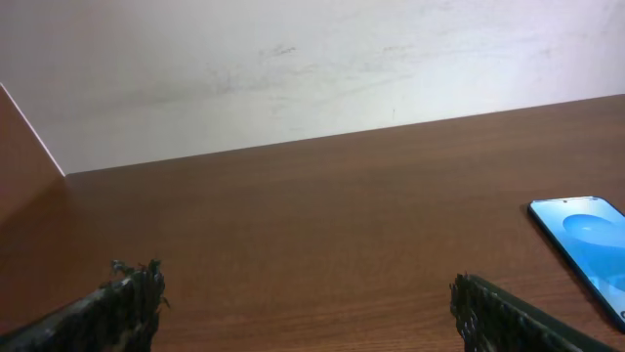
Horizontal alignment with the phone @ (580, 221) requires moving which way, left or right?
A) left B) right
B)
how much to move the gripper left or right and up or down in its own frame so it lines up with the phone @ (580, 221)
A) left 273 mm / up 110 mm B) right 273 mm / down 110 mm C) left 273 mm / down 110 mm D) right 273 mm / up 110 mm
B)
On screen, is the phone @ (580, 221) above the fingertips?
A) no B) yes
B)
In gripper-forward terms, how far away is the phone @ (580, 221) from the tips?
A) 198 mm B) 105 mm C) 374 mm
A)
